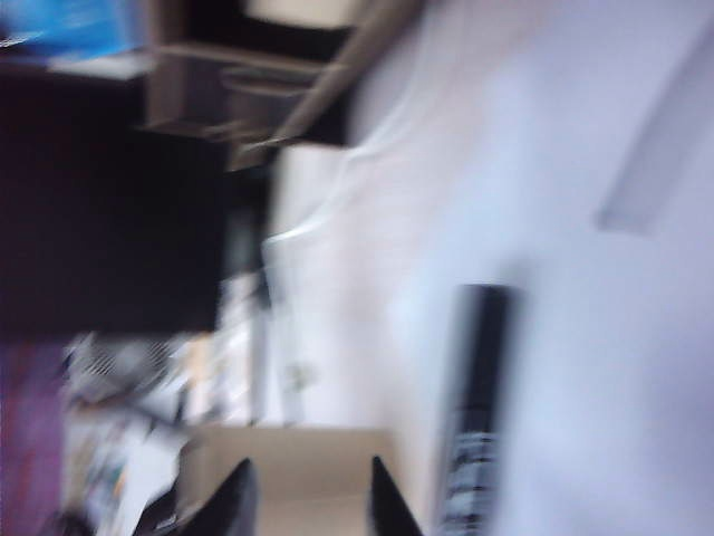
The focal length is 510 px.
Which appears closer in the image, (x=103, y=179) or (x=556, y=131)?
(x=556, y=131)

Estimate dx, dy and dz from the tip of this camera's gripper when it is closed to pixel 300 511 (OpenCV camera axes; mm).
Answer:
(-16, 61, 109)

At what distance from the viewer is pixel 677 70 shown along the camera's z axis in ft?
0.386

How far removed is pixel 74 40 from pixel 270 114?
8.4 centimetres

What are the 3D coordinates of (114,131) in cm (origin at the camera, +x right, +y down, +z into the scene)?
(-19.6, -10.7, 40.2)

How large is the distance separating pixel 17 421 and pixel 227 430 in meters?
2.794

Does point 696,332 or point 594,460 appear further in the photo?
point 594,460

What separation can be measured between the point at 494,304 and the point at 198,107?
0.168m

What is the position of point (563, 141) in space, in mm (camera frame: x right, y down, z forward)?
(61, -38, 154)

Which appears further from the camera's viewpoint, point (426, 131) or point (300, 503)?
point (426, 131)

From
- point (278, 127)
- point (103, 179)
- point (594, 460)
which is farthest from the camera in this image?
point (103, 179)

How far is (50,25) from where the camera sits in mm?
192

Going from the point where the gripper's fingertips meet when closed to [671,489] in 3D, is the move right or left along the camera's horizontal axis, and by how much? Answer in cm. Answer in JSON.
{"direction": "right", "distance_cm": 8.0}

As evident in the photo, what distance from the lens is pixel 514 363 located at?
6.86 inches

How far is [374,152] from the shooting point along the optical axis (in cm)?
31.7

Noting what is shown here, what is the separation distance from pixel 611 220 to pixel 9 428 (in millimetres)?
2978

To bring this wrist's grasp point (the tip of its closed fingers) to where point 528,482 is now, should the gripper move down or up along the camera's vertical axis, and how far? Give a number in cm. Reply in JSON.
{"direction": "down", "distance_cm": 3.3}

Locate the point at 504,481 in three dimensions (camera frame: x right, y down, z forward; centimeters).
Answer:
(4.9, 7.5, 17.7)

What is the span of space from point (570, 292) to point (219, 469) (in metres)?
0.151

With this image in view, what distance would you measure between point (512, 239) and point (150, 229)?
0.416m

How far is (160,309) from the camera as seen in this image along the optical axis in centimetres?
60.7

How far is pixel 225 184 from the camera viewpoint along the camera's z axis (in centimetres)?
47.4

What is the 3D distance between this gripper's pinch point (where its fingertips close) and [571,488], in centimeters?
8.9

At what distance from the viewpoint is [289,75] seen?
0.201 m

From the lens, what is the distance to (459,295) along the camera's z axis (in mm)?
211

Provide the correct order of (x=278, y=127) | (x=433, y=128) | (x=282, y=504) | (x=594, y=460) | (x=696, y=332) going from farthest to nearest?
(x=278, y=127)
(x=433, y=128)
(x=282, y=504)
(x=594, y=460)
(x=696, y=332)

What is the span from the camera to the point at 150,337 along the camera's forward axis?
63.9cm
